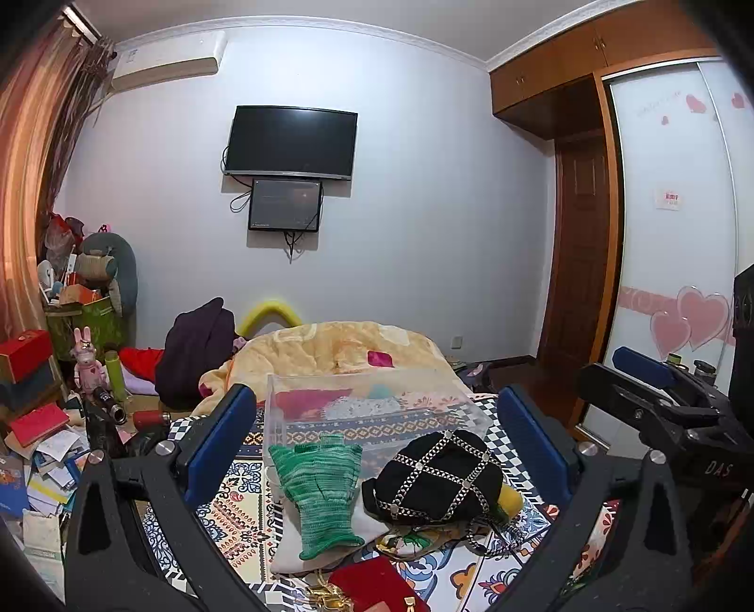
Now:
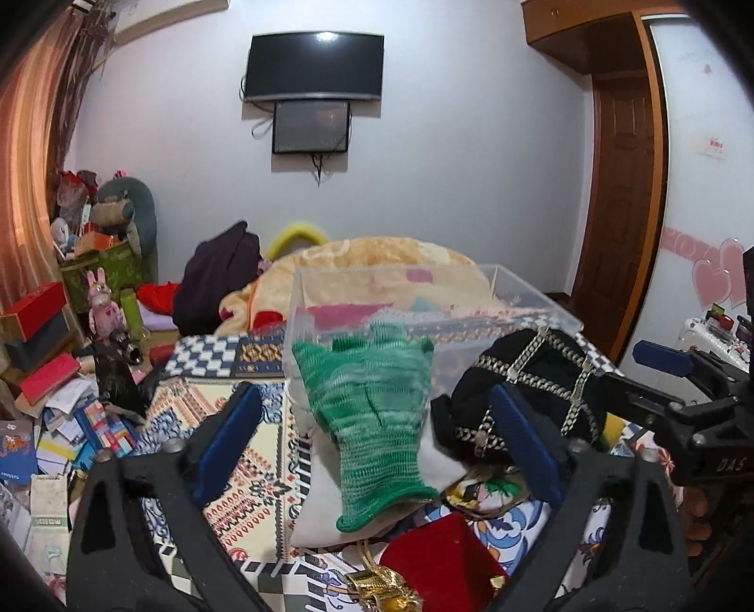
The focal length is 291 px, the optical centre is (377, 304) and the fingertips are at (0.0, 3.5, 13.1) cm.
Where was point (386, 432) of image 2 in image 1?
[328, 503]
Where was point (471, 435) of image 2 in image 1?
[388, 506]
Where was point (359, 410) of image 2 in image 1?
[311, 489]
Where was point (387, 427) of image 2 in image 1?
[328, 499]
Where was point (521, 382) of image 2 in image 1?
[425, 472]
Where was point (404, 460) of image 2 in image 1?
[340, 519]
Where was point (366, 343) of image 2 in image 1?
[316, 448]
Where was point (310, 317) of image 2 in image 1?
[280, 411]
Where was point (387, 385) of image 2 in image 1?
[329, 475]
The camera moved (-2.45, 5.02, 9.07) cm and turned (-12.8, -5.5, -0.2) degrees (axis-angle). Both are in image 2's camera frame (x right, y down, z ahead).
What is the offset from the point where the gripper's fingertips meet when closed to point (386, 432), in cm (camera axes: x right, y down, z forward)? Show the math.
Match in image 1: (328, 503)
Lens distortion: too large to triangulate
Depth ≈ 13.3 cm
Right of the camera ≈ 0.4 cm
Down from the camera ≈ 6.3 cm
From the fingertips = (right, down, depth) − fingertips = (0.4, 6.3, 13.3) − (0.0, 3.5, 13.1) = (0.4, 2.8, 0.2) cm
Between the fingers? no
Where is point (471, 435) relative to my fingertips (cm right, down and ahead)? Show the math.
Match in image 1: (388, 506)
Lens distortion: too large to triangulate
Depth ≈ 15.2 cm
Right of the camera ≈ 5.5 cm
Down from the camera ≈ 7.7 cm
From the fingertips = (right, down, depth) − fingertips = (5.5, 7.7, 15.2) − (0.0, 3.5, 13.1) = (5.5, 4.2, 2.1) cm
Between the fingers? no
